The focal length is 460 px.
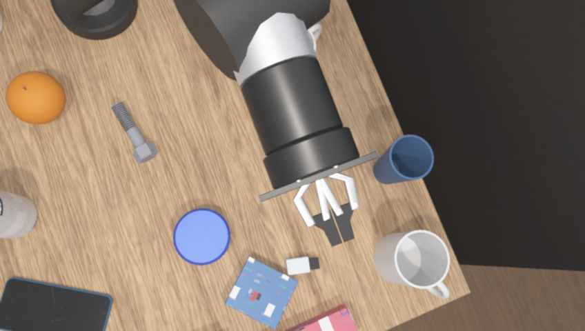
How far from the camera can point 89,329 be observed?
667 mm

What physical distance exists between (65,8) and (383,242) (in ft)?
1.90

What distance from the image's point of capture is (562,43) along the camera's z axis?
0.58 metres

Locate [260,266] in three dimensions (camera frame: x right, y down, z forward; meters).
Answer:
(-0.048, 0.152, 0.694)

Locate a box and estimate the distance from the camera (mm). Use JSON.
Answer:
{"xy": [261, 292], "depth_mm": 687}

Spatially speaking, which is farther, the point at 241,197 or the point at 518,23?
the point at 241,197

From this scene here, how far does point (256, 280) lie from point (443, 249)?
0.28 meters

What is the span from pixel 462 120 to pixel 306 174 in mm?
566

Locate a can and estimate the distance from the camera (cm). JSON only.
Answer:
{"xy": [201, 236], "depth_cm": 68.5}

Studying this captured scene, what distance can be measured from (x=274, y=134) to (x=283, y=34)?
84mm

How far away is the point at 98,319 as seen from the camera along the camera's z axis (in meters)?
0.67

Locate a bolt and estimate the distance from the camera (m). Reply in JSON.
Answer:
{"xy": [134, 135], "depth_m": 0.710}

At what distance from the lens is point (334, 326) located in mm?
683

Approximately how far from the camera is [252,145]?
29.75 inches

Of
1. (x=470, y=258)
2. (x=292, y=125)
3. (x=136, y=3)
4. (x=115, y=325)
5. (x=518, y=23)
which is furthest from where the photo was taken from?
(x=470, y=258)

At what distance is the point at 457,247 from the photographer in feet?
3.40

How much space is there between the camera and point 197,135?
747 millimetres

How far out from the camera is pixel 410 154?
724mm

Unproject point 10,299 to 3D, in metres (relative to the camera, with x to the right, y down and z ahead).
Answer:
(-0.405, 0.193, 0.661)

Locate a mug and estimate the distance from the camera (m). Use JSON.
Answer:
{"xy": [414, 261], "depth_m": 0.749}

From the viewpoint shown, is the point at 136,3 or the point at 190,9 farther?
the point at 136,3
